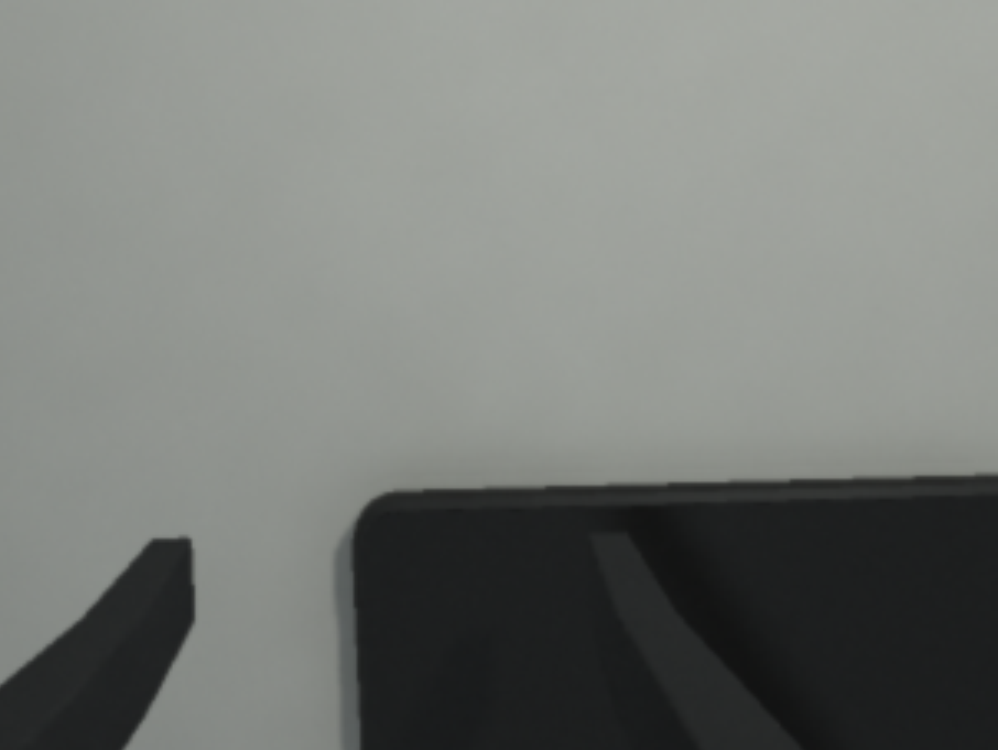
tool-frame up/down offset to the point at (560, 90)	up 81 mm
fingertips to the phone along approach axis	32 mm
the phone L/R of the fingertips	right
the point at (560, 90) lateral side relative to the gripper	right
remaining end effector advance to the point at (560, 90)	41 mm
